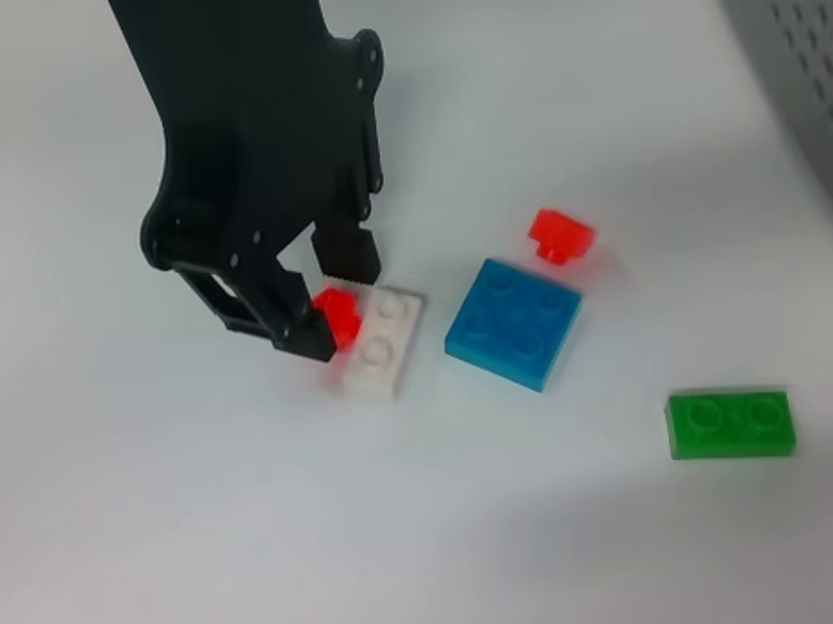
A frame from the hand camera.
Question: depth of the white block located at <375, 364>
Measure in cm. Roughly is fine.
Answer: Maybe 32 cm.

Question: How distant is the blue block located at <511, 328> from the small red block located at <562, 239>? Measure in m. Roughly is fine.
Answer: It's about 0.03 m.

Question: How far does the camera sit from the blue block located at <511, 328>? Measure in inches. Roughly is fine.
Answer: Looks like 12 in.

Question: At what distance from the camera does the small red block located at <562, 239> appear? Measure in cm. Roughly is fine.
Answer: Roughly 33 cm.

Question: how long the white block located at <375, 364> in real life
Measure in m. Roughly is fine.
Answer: I'd guess 0.03 m.

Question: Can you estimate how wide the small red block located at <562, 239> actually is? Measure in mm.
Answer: Around 18 mm across.

